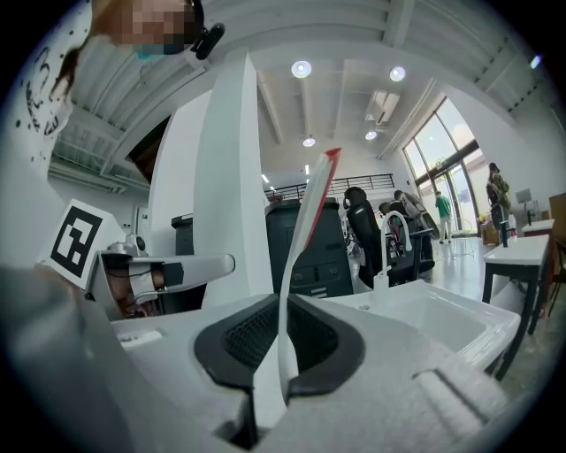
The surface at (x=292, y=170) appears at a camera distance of 6.00 meters.
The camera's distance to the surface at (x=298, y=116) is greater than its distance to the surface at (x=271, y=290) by 3.78 meters.
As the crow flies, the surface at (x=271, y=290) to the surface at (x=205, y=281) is 0.50 meters.
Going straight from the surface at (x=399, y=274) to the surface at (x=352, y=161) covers 6.05 meters.
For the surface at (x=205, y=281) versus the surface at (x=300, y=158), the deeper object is the surface at (x=300, y=158).
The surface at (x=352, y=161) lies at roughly 5.33 meters from the camera.
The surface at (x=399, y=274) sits 0.75 meters from the camera.
